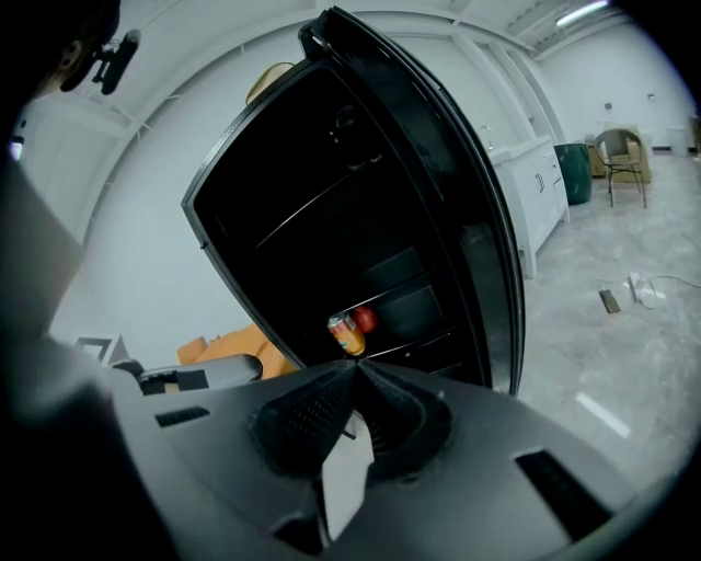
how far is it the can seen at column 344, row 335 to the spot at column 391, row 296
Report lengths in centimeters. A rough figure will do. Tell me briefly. My estimate is 23 centimetres.
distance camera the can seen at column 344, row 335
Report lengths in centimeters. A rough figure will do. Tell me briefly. It's 38 centimetres away.
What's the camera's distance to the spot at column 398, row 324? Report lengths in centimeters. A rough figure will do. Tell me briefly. Its depth is about 58 centimetres.
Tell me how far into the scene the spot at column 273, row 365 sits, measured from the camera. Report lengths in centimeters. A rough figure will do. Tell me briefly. Maybe 58 centimetres.
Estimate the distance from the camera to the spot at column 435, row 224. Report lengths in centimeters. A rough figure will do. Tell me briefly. Estimated at 17 centimetres.
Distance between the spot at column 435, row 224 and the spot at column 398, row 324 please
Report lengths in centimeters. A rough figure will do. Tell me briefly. 47 centimetres
